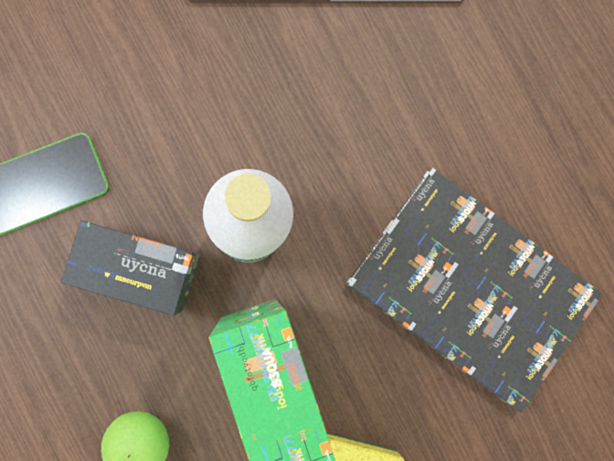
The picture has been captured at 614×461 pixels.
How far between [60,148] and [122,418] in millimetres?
308

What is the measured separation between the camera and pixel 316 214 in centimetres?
68.4

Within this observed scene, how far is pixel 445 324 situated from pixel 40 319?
1.502ft

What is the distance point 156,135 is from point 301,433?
0.383m

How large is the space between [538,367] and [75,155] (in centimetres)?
57.9

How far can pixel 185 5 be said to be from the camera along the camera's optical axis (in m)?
0.687

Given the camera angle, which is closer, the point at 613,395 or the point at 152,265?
the point at 152,265

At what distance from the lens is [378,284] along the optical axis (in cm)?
66.4

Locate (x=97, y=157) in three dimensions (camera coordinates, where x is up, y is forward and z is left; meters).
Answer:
(0.083, 0.658, 0.241)

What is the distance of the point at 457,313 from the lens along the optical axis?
67.1 centimetres

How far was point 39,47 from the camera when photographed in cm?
66.7

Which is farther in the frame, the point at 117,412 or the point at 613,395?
the point at 613,395

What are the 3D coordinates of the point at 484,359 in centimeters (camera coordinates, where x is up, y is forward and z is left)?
(-14.5, 67.0, -20.0)

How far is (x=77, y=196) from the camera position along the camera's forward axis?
25.64 inches

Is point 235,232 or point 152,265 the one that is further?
point 152,265

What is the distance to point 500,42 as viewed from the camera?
72.1 cm

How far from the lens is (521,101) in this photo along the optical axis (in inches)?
28.26

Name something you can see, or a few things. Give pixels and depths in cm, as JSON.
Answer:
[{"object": "phone", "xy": [33, 187], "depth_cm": 64.7}, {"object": "book", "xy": [474, 289], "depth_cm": 67.5}, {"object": "box", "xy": [130, 268], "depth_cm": 58.3}, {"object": "bottle", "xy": [248, 207], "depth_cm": 37.6}]
